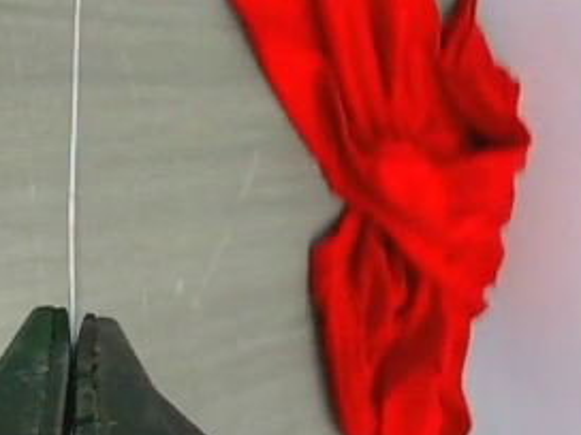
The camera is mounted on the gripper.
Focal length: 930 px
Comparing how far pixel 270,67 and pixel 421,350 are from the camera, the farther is pixel 421,350.
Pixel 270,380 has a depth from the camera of 55.5 cm.
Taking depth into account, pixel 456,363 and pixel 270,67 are 25.6 cm apart.
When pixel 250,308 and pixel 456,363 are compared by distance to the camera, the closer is pixel 250,308.
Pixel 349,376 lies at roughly 59.3 cm from the camera.
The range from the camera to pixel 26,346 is 12.3 cm.
